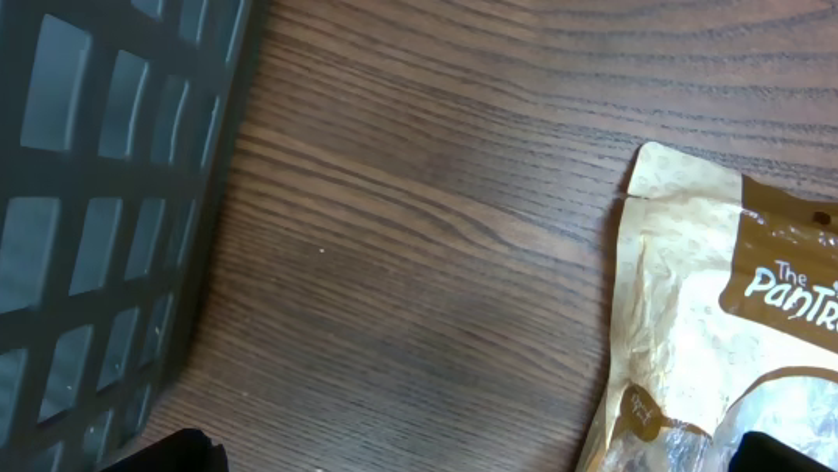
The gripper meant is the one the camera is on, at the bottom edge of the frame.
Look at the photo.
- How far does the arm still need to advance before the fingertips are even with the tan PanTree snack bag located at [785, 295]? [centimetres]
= 10.0
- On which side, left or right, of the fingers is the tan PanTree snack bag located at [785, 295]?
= right
